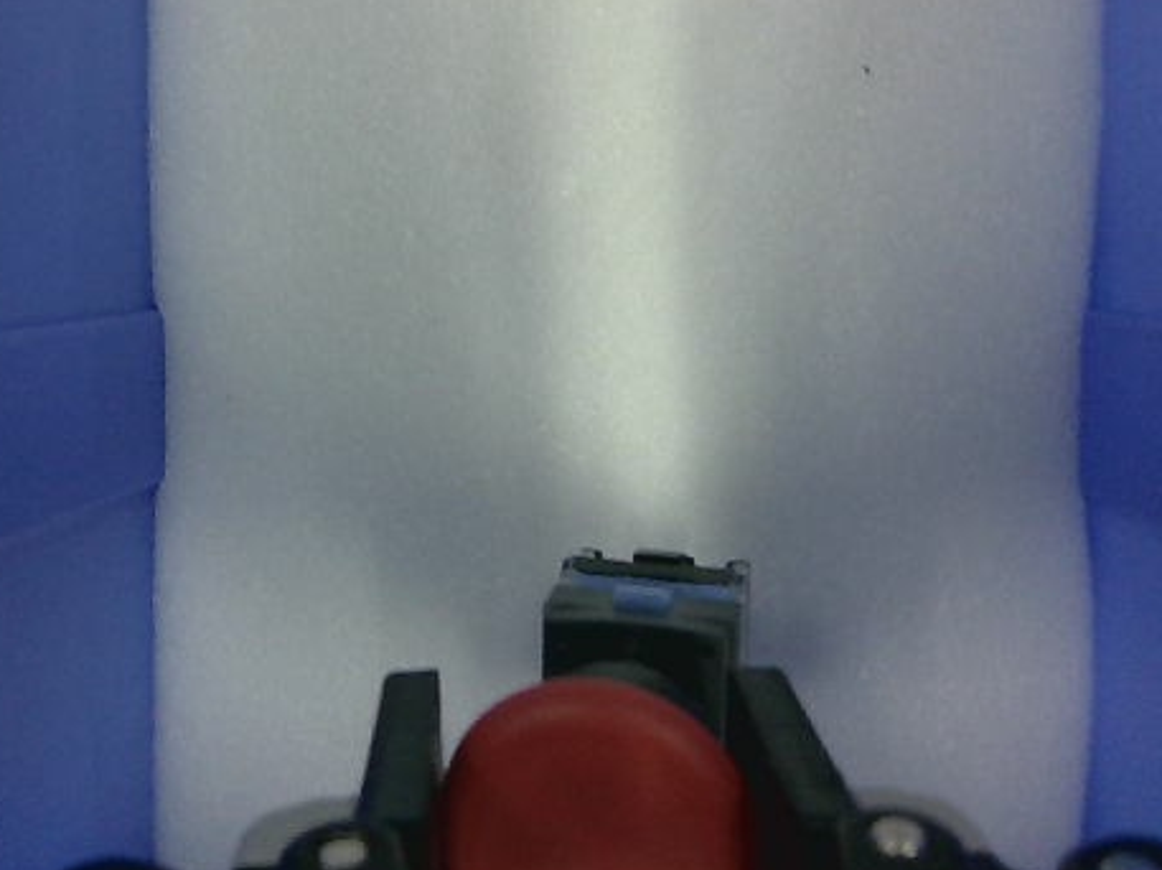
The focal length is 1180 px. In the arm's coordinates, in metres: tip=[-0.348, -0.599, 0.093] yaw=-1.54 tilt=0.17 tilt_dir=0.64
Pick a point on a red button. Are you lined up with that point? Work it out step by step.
Red button: pixel (596, 802)
Where the gripper would land: (582, 738)
Error right in the picture ≈ 0.002 m
Error up in the picture ≈ 0.001 m
Picture right, in the arm's axes = (cos(yaw), sin(yaw)) = (cos(-1.54), sin(-1.54)) = (0.031, -1.000)
Picture up, in the arm's axes = (-sin(yaw), cos(yaw)) = (1.000, 0.031)
Move = error right × picture right + error up × picture up = 0.002 × (0.031, -1.000) + 0.001 × (1.000, 0.031) = (0.001, -0.002) m
Goal = tip + move = (-0.348, -0.599) + (0.001, -0.002) = (-0.347, -0.601) m
Distance to move = √(0.001² + (-0.002)²) = 0.002 m
Lined up (within 0.02 m)? 0.002 < 0.02, so yes
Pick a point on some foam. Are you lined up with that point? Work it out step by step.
Foam: pixel (624, 59)
Where the gripper would land: (582, 738)
Error right in the picture ≈ 0.008 m
Error up in the picture ≈ 0.106 m
Picture right, in the arm's axes = (cos(yaw), sin(yaw)) = (cos(-1.54), sin(-1.54)) = (0.031, -1.000)
Picture up, in the arm's axes = (-sin(yaw), cos(yaw)) = (1.000, 0.031)
Move = error right × picture right + error up × picture up = 0.008 × (0.031, -1.000) + 0.106 × (1.000, 0.031) = (0.106, -0.005) m
Goal = tip + move = (-0.348, -0.599) + (0.106, -0.005) = (-0.242, -0.604) m
Distance to move = √(0.106² + (-0.005)²) = 0.106 m
Lined up (within 0.02 m)? 0.106 ≥ 0.02, so no
